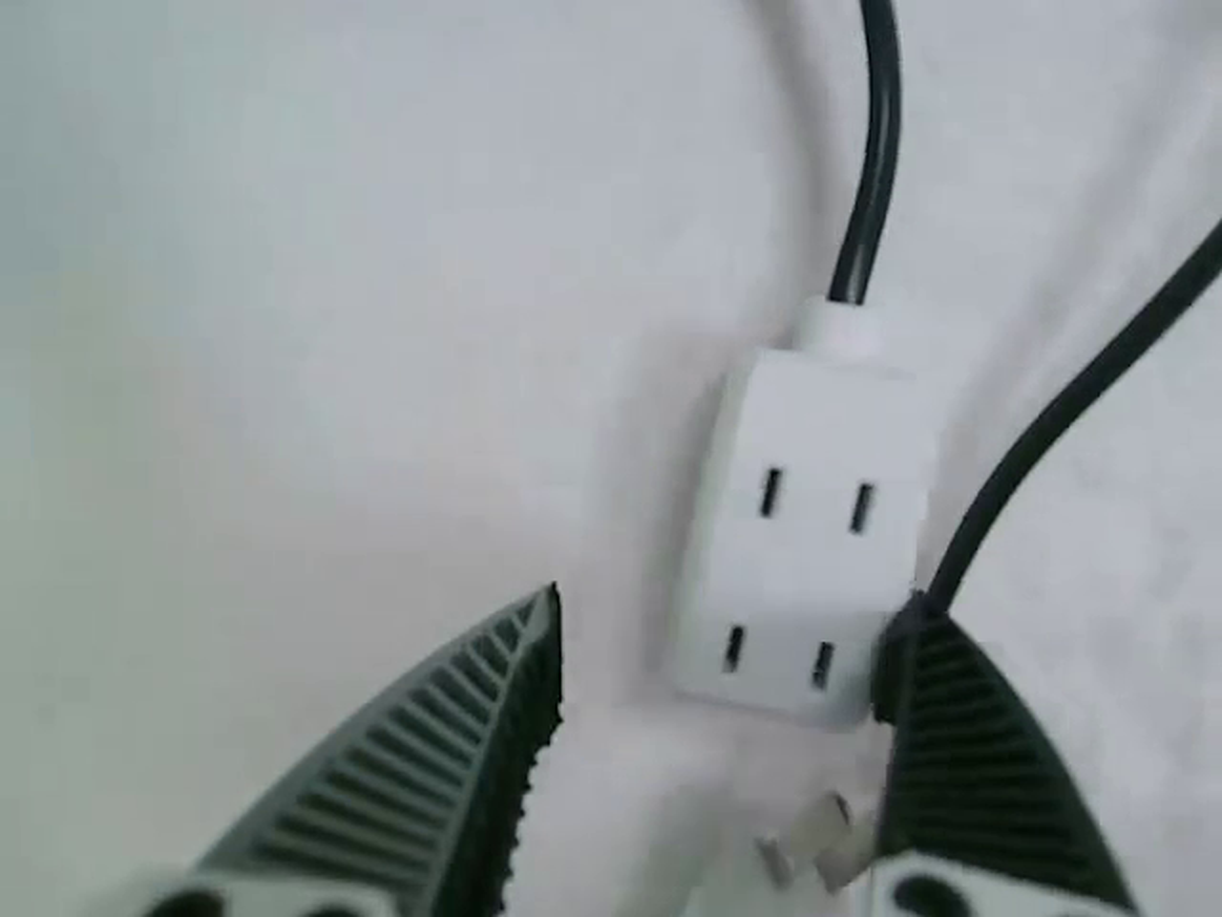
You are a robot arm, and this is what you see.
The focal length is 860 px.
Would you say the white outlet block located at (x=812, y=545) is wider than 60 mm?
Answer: No.
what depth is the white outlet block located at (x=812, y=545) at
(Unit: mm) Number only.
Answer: 128
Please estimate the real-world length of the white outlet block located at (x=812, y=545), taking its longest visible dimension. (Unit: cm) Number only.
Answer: 5.3
